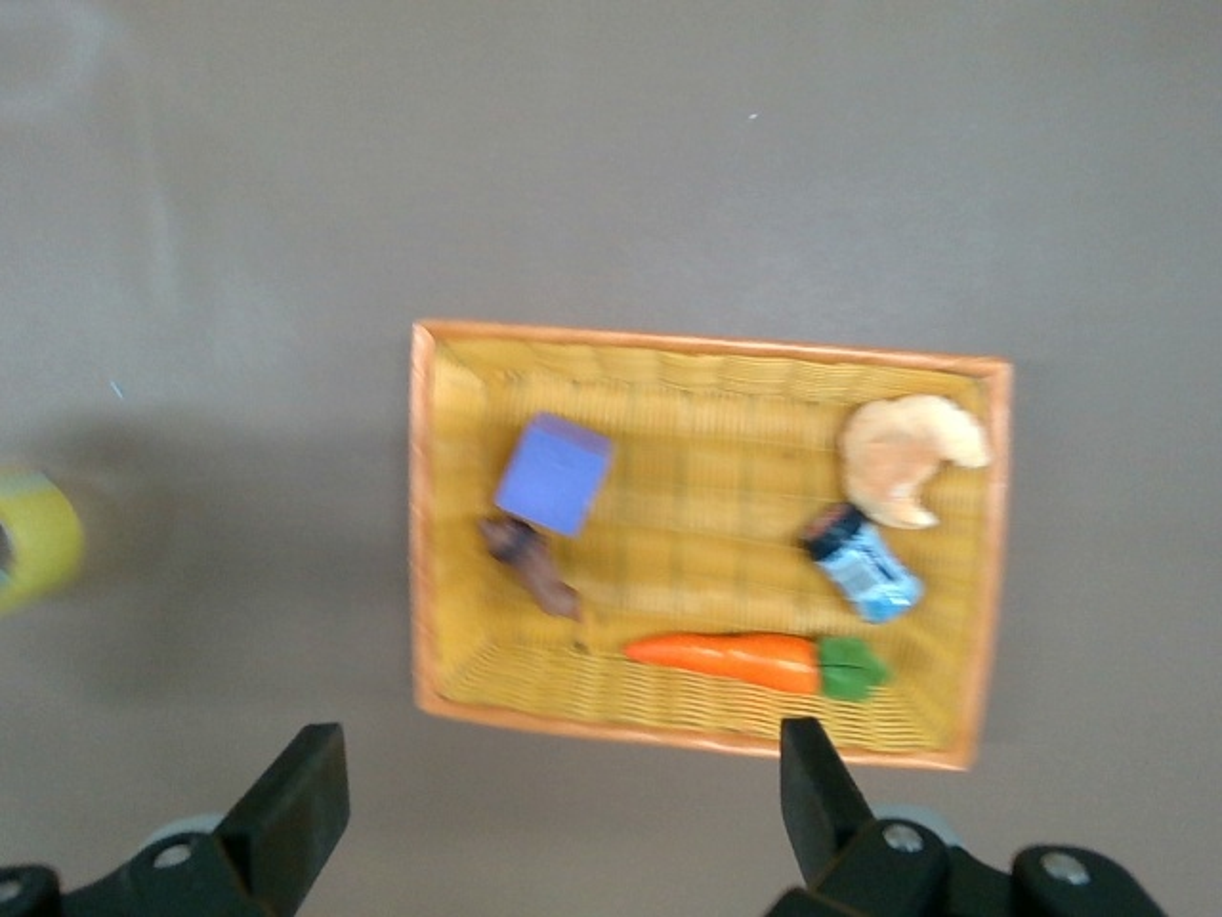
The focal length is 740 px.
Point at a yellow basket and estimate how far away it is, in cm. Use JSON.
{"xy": [722, 428], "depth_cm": 54.7}
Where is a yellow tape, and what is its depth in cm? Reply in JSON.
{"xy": [41, 526], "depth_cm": 58.1}
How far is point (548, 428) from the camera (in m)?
0.510
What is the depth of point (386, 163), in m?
0.549
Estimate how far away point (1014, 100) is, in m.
0.505
